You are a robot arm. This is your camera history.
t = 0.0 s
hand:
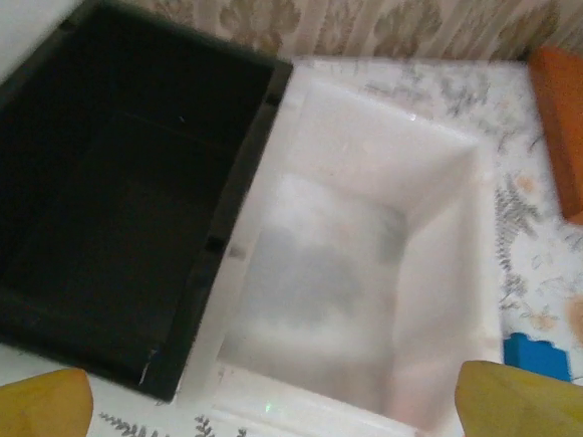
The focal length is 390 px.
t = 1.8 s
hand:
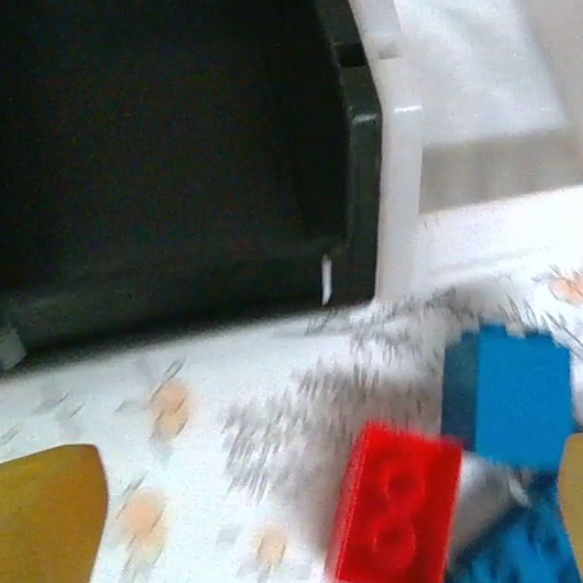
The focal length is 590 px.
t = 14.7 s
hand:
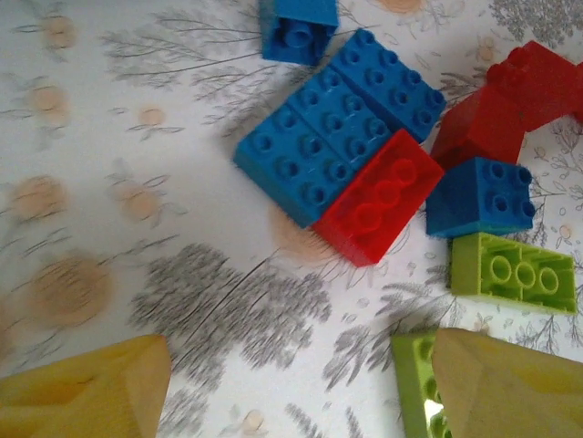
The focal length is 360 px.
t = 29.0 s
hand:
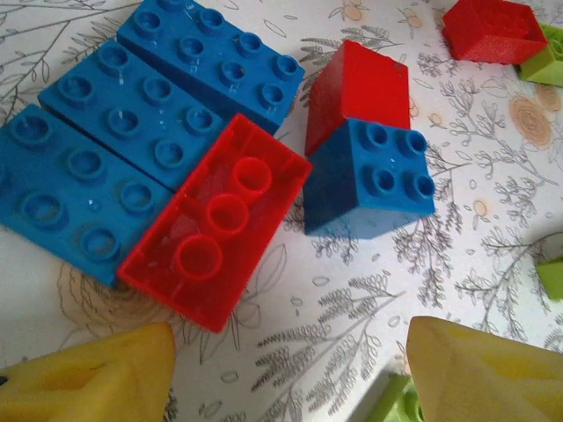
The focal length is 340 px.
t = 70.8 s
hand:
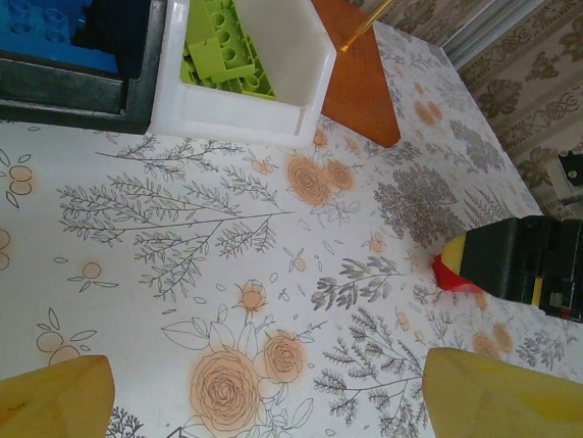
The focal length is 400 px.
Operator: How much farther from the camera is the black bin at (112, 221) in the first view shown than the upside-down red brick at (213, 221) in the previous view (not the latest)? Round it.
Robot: 13 centimetres
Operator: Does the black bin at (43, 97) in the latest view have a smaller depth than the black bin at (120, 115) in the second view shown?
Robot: yep
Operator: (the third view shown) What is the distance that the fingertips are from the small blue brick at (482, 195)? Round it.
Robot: 12 centimetres
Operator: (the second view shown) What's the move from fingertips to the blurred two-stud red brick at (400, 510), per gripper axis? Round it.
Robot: right: 2 centimetres; down: 8 centimetres; forward: 6 centimetres
